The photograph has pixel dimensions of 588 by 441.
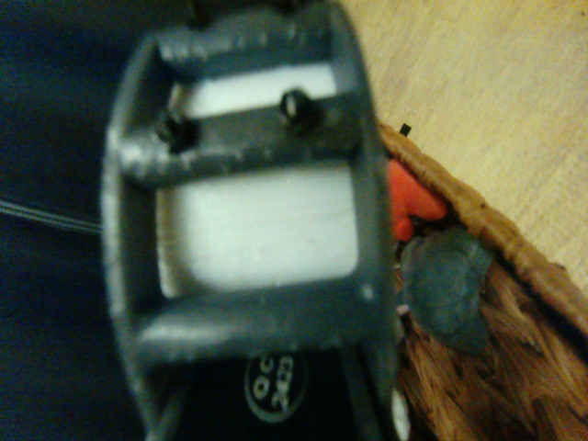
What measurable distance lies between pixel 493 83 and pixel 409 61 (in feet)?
0.318

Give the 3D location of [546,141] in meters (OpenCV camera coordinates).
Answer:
(0.147, -0.032, 0.128)

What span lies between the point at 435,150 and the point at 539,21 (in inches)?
3.71

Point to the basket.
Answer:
[518, 367]

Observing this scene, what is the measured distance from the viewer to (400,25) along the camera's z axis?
0.847 feet

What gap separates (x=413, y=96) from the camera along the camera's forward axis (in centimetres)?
22.5

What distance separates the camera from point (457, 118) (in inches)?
7.12

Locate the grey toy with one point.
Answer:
(448,291)

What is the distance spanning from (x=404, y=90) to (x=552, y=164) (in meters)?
0.143

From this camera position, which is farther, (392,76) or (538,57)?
(392,76)

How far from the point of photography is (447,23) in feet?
0.661

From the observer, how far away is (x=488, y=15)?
16.9cm

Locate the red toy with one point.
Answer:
(410,197)

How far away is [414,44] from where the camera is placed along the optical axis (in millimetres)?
234

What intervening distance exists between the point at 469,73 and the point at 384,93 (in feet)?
0.307

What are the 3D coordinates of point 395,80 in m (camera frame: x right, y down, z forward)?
(0.124, -0.121, 0.252)

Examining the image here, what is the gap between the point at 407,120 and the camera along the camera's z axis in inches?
8.96

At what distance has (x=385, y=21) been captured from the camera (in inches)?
11.11
